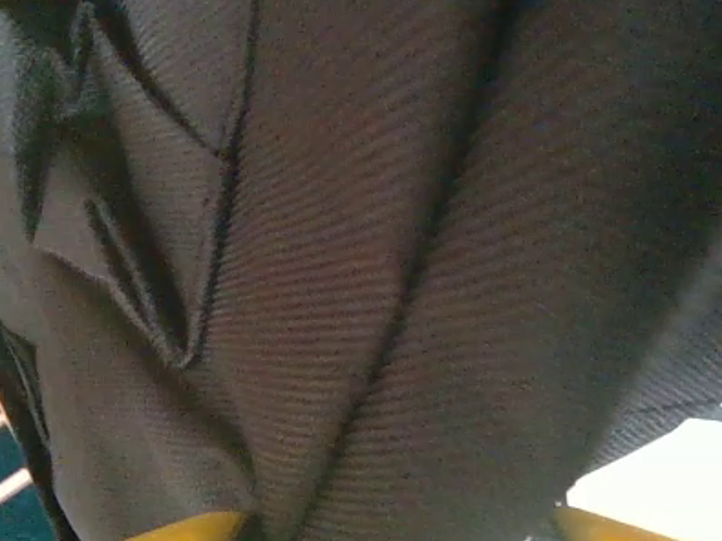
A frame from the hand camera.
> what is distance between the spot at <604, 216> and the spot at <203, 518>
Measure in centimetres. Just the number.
5.7
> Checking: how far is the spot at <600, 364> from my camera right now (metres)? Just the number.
0.077
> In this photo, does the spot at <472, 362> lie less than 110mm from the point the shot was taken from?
yes
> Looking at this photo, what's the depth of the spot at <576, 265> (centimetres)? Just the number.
7.4
